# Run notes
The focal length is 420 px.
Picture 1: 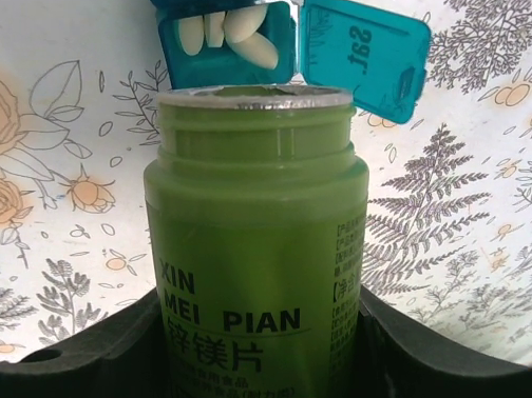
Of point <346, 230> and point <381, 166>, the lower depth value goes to point <346, 230>.
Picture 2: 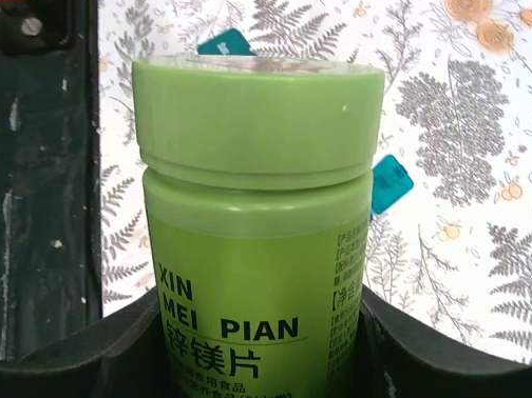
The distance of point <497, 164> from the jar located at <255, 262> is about 31.2 cm.
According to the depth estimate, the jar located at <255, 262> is 7.3 cm from the camera.
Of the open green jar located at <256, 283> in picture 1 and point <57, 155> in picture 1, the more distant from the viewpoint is point <57, 155> in picture 1.
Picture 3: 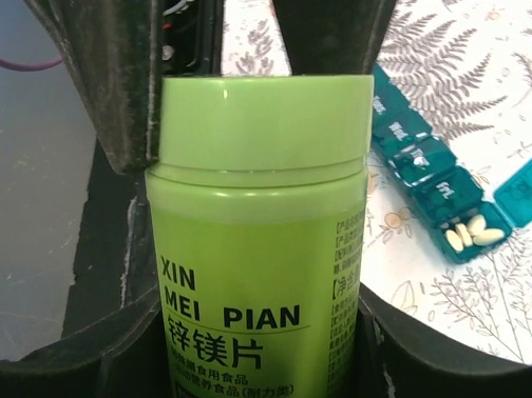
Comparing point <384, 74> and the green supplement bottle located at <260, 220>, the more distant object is point <384, 74>.
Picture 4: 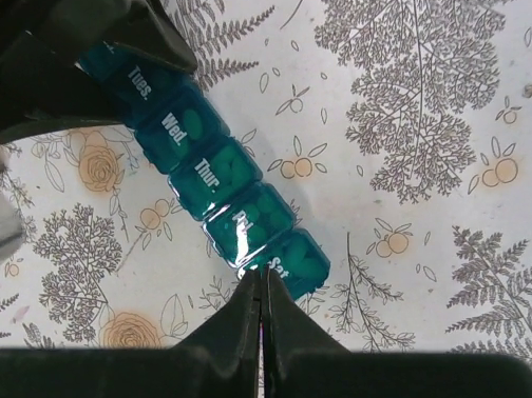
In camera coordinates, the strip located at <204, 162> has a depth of 20.0 cm.
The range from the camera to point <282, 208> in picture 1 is 7.2 cm.
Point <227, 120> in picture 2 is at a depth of 6.5 cm.
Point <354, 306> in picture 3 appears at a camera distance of 9.3 cm.
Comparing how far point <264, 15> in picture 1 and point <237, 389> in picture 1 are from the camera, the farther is point <264, 15> in picture 1.
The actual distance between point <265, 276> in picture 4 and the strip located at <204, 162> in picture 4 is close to 8.4 cm.
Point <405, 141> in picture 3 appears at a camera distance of 29.5 cm.
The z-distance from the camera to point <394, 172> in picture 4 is 20.5 cm.
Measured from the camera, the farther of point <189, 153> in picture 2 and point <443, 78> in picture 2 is point <443, 78> in picture 2.
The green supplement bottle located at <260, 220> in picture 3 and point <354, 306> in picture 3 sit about 3.6 cm from each other.
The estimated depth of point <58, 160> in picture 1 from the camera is 16.0 cm.
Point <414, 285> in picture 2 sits 29.7 cm from the camera.
